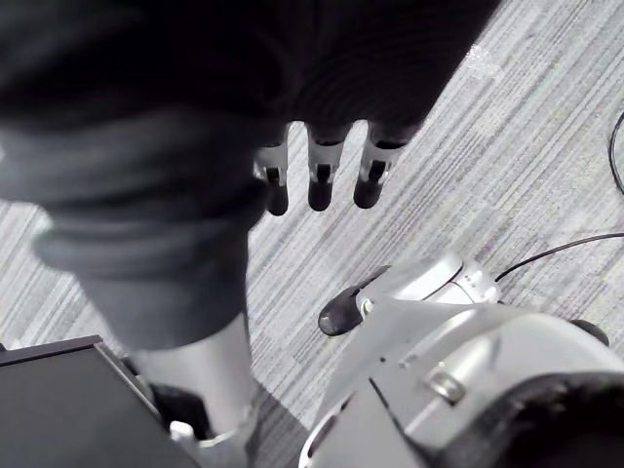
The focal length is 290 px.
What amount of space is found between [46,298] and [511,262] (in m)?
1.063

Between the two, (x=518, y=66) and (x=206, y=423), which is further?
(x=518, y=66)

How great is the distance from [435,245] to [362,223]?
0.139 m

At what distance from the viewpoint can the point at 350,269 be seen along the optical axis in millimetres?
580

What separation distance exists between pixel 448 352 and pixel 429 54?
0.260 ft

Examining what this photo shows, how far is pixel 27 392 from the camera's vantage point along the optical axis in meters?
0.319

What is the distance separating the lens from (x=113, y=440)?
1.108 ft

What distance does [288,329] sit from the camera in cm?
60.9

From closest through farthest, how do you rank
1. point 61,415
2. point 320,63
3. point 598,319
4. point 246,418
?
point 320,63, point 246,418, point 61,415, point 598,319

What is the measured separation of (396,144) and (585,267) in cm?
56.2

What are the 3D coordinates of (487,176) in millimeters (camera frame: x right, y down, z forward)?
(327, -120, 521)

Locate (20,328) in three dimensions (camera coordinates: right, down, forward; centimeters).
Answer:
(-75.7, 22.5, 78.0)

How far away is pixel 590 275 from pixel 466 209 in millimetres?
222

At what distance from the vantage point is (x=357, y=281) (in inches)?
22.69

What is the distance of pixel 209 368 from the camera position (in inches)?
2.87

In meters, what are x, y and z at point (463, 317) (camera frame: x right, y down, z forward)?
(0.067, 0.030, 0.123)

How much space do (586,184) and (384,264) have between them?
1.167 ft

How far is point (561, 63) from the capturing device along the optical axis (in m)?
0.499

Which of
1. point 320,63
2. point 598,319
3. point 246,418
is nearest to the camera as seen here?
point 320,63

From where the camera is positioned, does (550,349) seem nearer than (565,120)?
Yes

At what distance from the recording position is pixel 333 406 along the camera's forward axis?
132 millimetres

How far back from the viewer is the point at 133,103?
4.1 centimetres
